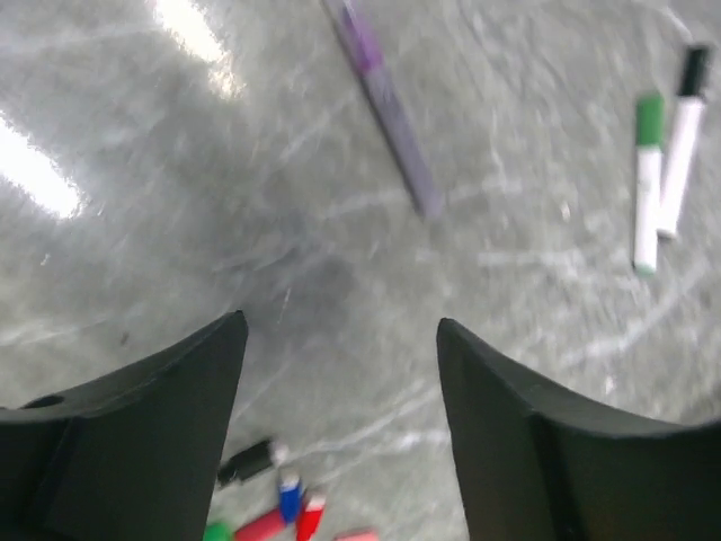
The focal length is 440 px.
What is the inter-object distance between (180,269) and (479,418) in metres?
0.152

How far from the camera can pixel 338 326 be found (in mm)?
241

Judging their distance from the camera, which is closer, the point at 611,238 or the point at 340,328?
the point at 340,328

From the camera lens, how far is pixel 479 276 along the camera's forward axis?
0.872 ft

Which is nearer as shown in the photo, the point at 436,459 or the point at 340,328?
the point at 340,328

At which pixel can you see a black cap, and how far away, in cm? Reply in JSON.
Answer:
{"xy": [695, 68], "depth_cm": 26.0}

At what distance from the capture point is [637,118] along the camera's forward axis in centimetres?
26.6

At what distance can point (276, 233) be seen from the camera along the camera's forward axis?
20.9cm

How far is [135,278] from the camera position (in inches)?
7.60

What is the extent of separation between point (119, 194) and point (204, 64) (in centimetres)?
6.2

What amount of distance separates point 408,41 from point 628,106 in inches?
5.95

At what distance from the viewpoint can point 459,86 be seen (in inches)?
8.50

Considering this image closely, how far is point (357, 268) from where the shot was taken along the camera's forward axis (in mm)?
232

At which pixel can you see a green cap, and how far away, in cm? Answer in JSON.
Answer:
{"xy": [649, 118], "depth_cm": 26.4}

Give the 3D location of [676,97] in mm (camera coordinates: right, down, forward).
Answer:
(197, -109, 271)

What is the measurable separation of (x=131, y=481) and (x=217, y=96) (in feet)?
0.495

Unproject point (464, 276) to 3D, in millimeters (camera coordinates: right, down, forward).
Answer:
(63, 2, 261)

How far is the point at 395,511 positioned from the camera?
31.9 centimetres

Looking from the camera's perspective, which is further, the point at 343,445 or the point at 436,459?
the point at 436,459
